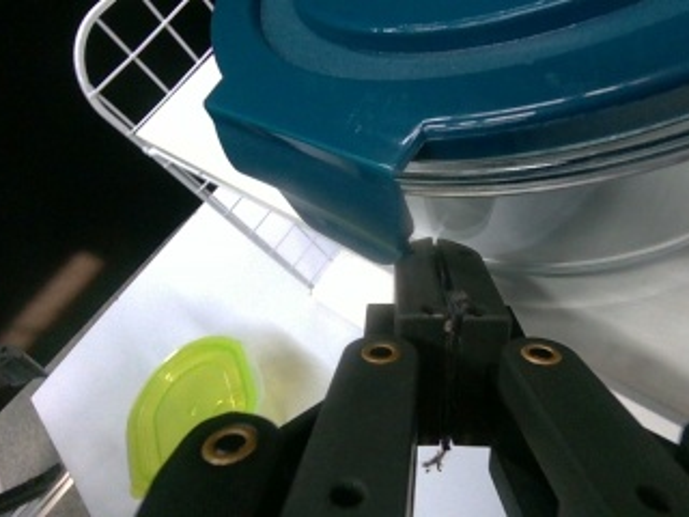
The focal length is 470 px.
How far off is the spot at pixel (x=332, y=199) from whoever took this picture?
roughly 8.9 cm
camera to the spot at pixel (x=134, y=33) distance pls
roughly 95.8 cm
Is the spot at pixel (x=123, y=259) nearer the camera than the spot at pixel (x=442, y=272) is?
no
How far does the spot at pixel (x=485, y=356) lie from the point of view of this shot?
roughly 7.9 cm
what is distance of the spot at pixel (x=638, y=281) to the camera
roughly 27.3 cm
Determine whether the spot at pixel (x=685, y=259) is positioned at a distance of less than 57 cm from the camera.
yes
